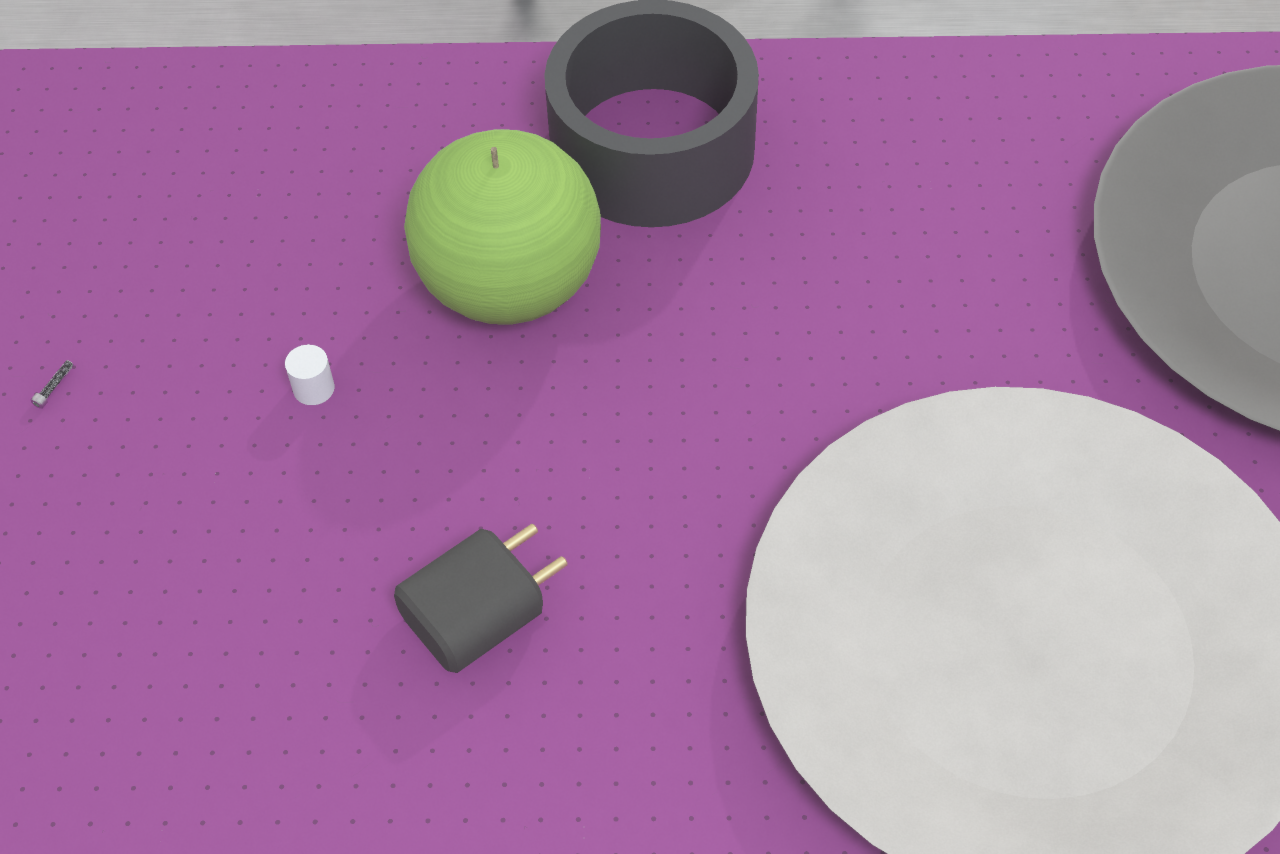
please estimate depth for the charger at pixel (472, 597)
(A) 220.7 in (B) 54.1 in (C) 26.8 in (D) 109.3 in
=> (C) 26.8 in
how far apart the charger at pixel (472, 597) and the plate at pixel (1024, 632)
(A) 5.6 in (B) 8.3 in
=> (B) 8.3 in
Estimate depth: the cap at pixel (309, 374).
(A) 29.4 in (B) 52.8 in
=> (A) 29.4 in
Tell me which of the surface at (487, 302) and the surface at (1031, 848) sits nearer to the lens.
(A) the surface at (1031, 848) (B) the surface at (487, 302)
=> (A) the surface at (1031, 848)
